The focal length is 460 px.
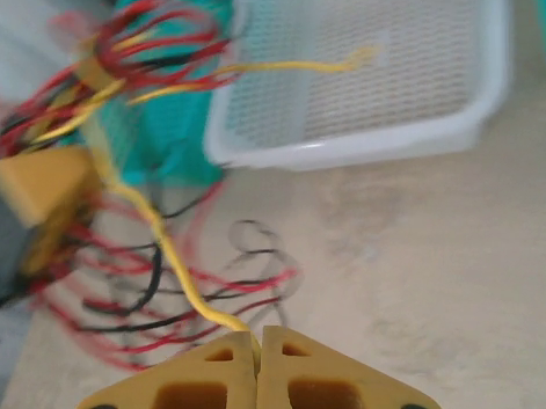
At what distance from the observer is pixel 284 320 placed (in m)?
0.446

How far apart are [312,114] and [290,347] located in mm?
448

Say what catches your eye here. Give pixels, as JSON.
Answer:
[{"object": "yellow cable", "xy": [167, 249]}]

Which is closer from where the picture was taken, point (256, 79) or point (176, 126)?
point (256, 79)

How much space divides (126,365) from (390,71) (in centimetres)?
45.0

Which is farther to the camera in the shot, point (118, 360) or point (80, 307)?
point (80, 307)

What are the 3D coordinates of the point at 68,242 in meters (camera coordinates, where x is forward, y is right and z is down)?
(0.235, -0.107, 0.020)

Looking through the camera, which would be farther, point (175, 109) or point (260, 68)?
point (175, 109)

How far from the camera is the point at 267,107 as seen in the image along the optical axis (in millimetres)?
495

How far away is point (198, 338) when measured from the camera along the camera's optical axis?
497 millimetres

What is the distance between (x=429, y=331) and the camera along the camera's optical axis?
36.8 cm

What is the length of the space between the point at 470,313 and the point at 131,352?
0.385m

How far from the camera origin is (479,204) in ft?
1.249

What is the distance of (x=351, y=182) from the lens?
0.458 metres

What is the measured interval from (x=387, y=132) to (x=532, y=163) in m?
0.132

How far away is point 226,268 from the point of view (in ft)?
1.676

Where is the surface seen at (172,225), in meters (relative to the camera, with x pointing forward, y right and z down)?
(0.589, -0.131, 0.027)

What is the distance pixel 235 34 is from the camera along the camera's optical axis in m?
0.483
